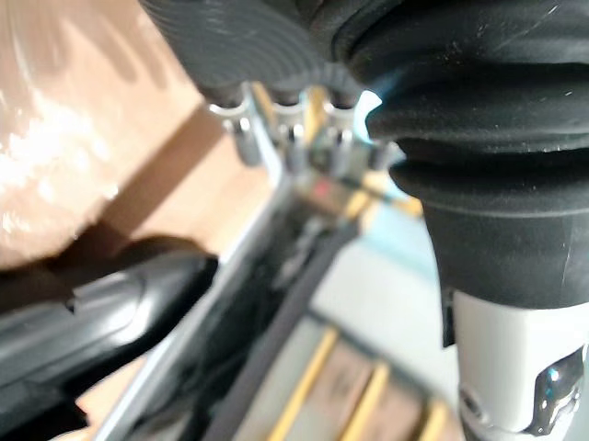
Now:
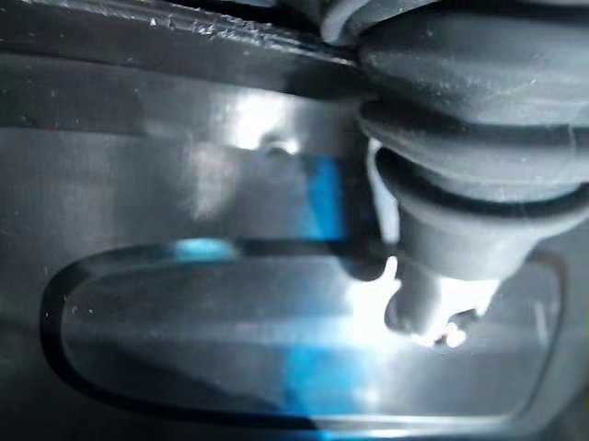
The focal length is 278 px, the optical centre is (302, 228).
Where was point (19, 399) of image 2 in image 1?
out of view
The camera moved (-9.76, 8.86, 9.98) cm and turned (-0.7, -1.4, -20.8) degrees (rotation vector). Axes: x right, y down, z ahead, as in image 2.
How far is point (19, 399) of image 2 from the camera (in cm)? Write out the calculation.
In image 1: out of view, so can't triangulate
Depth ~ 9.8 cm
